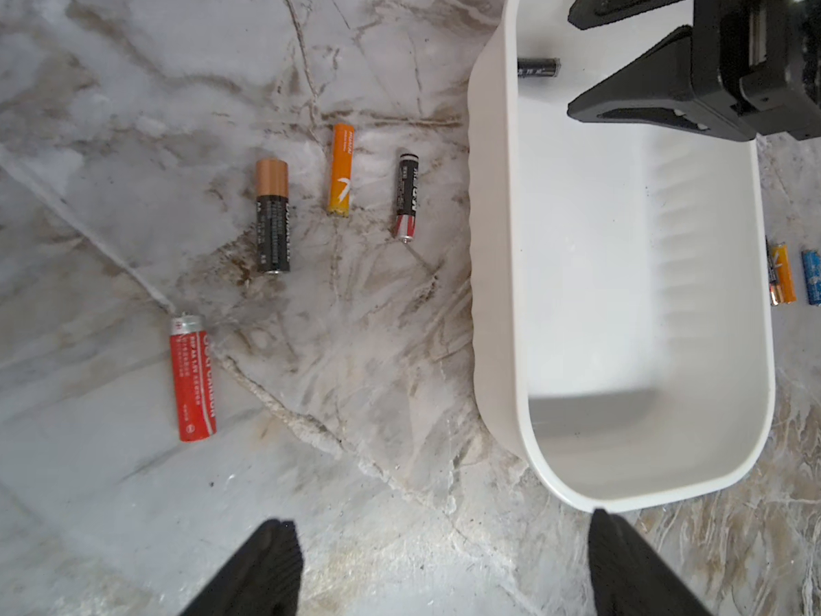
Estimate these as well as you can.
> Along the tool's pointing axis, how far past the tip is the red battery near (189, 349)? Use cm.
About 9.5 cm along the axis.
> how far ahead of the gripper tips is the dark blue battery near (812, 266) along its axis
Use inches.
Approx. 10.7 in.
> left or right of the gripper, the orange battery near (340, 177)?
For the orange battery near (340, 177), it's left.
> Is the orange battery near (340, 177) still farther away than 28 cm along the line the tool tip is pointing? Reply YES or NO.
NO
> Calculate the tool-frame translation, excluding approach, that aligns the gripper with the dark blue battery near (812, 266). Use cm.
You'd move 29.3 cm to the right and 7.0 cm down.
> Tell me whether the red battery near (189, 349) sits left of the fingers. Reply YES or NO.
YES
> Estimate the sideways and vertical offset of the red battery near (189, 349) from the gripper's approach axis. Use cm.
The in-plane displacement from the gripper axis to the red battery near (189, 349) amounts to 10.5 cm to the left and 2.2 cm down.
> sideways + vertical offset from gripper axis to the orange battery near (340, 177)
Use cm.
The sideways and vertical offset from the gripper's axis to the orange battery near (340, 177) is 5.0 cm to the left and 2.8 cm up.
